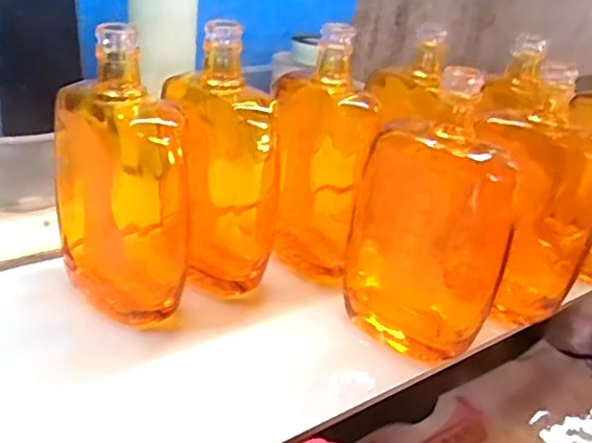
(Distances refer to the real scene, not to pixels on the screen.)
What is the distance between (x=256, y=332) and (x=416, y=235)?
5.82 inches

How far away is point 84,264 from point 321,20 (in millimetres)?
516

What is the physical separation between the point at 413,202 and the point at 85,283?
0.784 feet

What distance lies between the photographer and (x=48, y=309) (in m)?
0.44

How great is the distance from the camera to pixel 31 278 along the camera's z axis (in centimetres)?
46.2

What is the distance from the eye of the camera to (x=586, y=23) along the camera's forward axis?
1269 millimetres

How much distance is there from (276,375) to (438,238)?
15.9 centimetres

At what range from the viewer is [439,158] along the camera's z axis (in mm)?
383

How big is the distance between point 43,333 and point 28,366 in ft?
0.09

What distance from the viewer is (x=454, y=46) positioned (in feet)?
3.49

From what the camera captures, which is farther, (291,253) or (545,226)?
(291,253)

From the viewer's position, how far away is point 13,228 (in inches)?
19.86

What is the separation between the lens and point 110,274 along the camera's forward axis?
16.86 inches

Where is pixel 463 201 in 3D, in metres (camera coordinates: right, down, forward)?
(0.104, -0.013, 0.383)

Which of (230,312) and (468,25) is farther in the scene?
(468,25)

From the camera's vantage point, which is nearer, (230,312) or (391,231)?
(391,231)

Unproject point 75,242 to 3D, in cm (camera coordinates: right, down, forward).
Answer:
(-15.7, 1.5, 43.8)

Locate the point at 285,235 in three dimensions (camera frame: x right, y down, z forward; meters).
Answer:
(-0.009, 0.012, 0.528)

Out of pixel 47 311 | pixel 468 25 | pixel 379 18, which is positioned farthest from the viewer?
pixel 468 25

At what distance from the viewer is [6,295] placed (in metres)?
0.45

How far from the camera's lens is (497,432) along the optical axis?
555mm

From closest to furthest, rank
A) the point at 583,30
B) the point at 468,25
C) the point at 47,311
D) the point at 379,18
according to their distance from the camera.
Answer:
1. the point at 47,311
2. the point at 379,18
3. the point at 468,25
4. the point at 583,30

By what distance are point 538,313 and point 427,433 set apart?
14.4 centimetres
